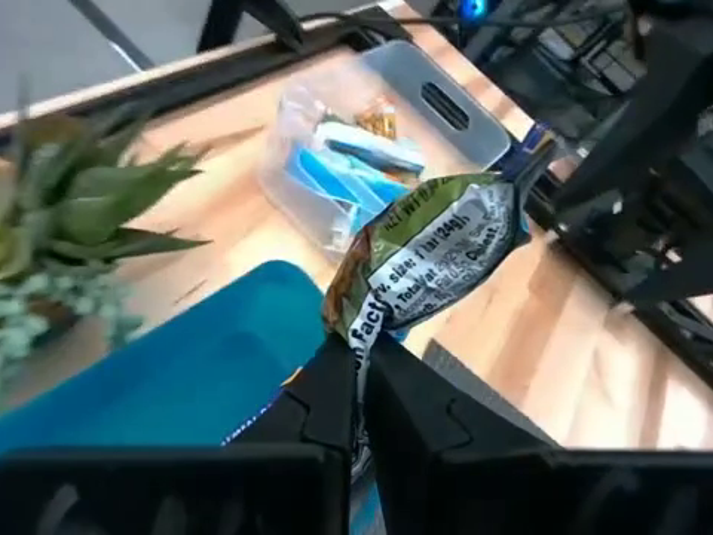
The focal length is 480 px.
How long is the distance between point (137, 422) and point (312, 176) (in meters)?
0.210

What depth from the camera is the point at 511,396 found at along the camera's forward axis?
1.286 ft

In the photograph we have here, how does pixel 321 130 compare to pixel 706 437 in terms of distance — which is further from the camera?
pixel 706 437

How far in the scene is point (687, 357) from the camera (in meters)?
0.535

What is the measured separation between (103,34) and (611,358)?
5.768 ft

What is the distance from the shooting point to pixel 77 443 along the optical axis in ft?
0.741

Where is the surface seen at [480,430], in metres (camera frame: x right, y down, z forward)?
(0.016, 0.021, 0.064)

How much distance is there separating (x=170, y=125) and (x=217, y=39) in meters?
0.168

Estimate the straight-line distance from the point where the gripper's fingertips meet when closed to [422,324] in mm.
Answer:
283

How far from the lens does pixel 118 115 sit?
32.8cm

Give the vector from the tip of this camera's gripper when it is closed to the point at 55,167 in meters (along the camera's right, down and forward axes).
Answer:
(-0.127, -0.062, 0.081)

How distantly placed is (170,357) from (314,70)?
34.6 cm

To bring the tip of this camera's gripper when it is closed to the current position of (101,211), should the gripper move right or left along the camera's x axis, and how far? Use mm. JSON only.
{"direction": "left", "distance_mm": 110}

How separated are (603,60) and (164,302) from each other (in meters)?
3.001

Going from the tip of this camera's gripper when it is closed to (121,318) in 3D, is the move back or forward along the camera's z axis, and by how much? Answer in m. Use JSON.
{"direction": "forward", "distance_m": 0.110}

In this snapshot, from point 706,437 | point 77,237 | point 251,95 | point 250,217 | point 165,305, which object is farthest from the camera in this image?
point 706,437

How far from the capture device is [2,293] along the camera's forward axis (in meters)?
0.185

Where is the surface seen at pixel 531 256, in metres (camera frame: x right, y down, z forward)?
(0.177, -0.011, 0.506)

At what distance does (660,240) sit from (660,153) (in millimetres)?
317

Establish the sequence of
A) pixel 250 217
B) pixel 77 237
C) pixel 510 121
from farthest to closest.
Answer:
pixel 510 121 > pixel 250 217 > pixel 77 237

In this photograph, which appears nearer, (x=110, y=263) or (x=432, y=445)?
(x=432, y=445)

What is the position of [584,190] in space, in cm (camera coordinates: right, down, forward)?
(10.1, -3.4, 22.2)

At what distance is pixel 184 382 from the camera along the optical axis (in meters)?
0.270

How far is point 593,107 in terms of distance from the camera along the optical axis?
2.622 metres

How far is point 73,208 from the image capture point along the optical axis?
0.193 m

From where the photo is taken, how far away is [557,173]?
23.50 inches

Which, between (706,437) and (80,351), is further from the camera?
(706,437)
